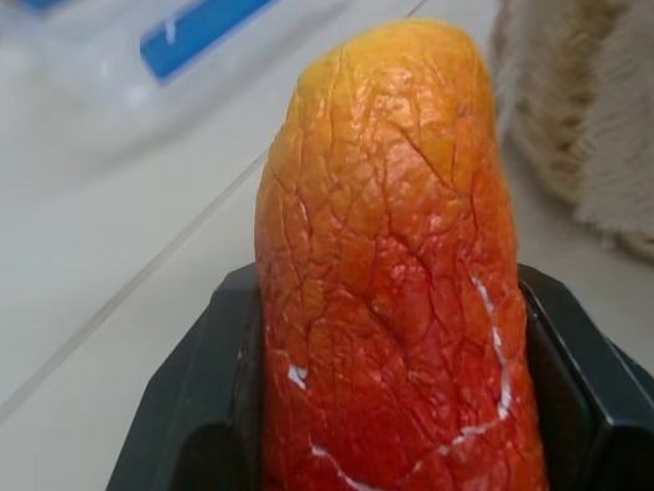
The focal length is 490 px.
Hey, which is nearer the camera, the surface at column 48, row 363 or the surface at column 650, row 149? It looks like the surface at column 650, row 149 is nearer.
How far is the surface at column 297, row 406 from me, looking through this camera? Looks like 0.061 m.
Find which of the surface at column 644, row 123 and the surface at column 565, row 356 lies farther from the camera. Looks like the surface at column 644, row 123.
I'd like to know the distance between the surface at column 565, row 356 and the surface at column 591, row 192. 0.106 m or so.
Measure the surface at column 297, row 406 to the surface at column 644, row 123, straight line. About 0.121 m.
